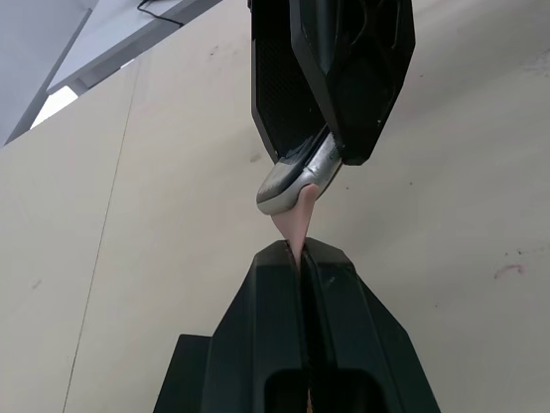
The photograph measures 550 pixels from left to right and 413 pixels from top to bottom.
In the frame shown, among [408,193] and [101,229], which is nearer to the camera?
[408,193]

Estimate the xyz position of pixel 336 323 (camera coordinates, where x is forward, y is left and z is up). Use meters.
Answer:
(0.065, -0.010, -0.020)

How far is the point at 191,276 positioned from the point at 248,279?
17.6 centimetres

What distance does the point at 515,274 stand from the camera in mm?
155

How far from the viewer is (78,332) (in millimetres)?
265

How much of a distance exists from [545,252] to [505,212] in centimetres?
2.4

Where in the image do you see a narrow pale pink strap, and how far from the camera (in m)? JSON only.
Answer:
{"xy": [299, 229], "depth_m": 0.091}

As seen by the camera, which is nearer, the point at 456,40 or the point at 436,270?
the point at 436,270

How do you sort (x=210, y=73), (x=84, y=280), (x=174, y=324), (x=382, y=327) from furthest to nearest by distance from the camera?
(x=210, y=73) → (x=84, y=280) → (x=174, y=324) → (x=382, y=327)

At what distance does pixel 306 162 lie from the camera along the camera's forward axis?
0.091 m

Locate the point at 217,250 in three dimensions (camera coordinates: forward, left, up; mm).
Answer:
(246, 36, -28)

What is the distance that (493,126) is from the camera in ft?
0.661

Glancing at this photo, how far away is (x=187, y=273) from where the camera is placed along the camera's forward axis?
0.247 m

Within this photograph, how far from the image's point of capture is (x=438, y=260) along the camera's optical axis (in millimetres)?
174

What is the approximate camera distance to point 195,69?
458mm

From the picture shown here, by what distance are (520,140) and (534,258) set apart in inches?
2.56

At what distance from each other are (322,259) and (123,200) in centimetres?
31.1

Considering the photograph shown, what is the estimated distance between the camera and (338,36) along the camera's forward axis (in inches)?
3.28
